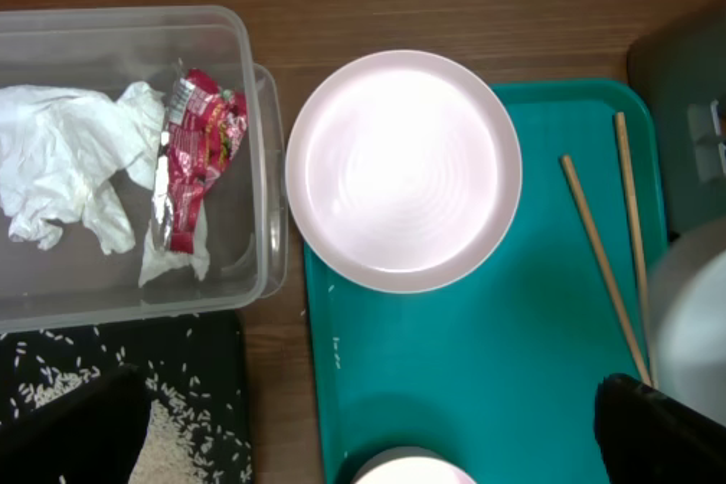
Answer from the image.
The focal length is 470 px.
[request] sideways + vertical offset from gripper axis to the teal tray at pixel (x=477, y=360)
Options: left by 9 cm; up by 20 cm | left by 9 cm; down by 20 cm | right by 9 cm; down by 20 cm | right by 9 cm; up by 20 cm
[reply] right by 9 cm; down by 20 cm
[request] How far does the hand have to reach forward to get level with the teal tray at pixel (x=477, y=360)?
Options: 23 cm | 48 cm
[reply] 23 cm
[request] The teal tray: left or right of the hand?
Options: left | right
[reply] right
